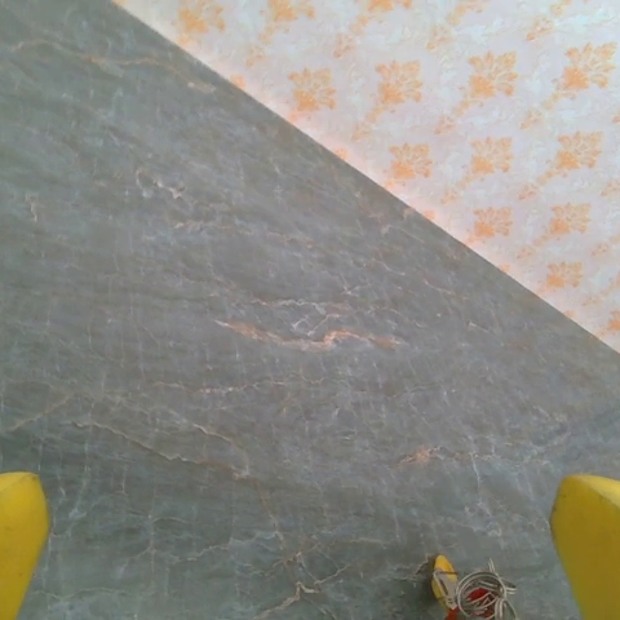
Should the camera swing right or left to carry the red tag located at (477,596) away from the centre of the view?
Left
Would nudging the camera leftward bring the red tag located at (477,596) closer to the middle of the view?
No
